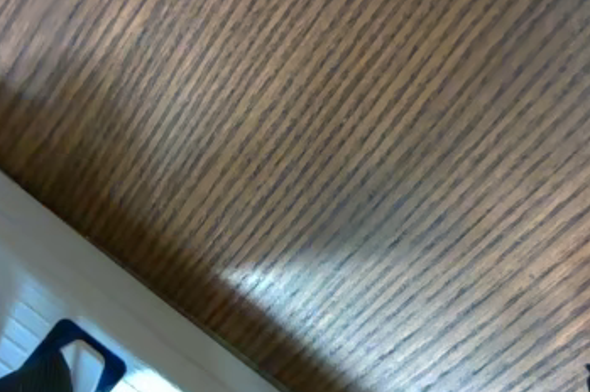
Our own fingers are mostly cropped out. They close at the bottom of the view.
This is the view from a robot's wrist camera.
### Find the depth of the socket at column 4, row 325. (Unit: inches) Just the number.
3.9

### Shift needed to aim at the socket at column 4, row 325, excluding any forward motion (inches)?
2.4 left, 0.2 up

